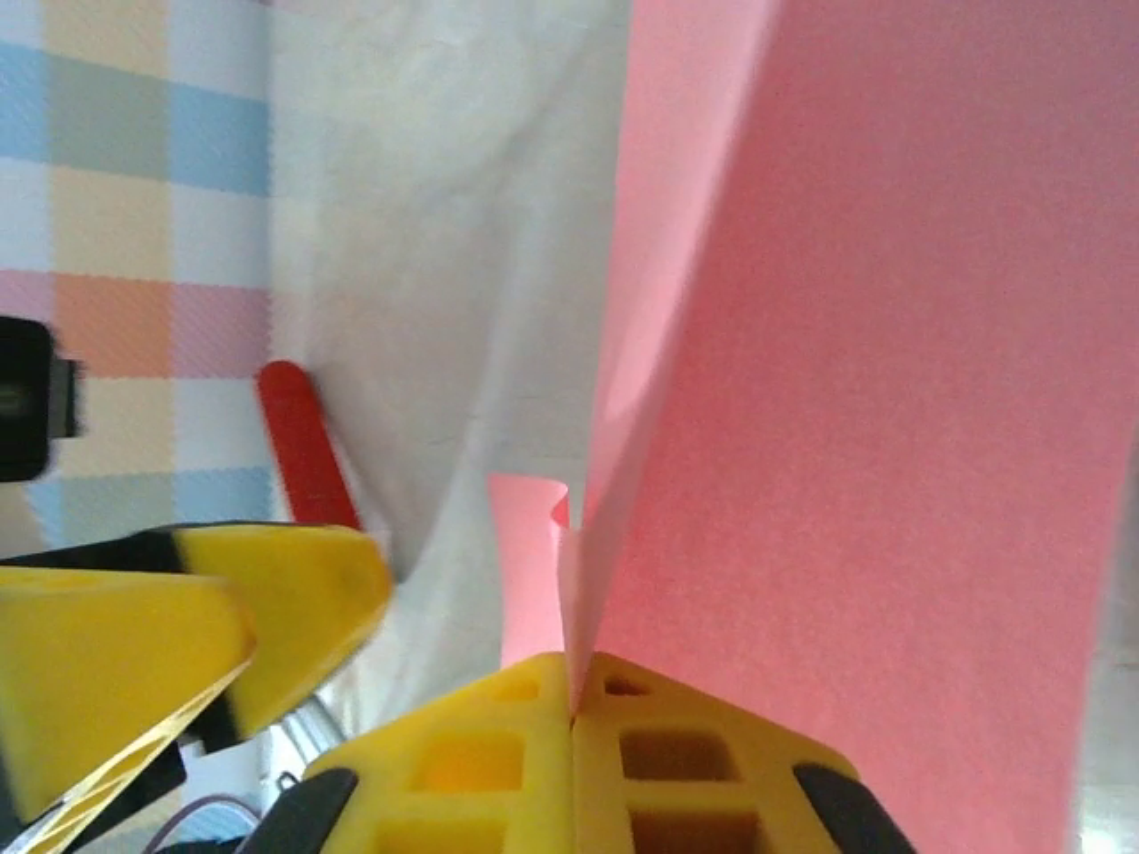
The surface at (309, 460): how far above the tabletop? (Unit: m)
0.025 m
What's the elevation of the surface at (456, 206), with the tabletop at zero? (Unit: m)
0.000 m
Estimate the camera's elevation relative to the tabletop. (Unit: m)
0.157 m
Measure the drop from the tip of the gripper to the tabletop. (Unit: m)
0.102 m
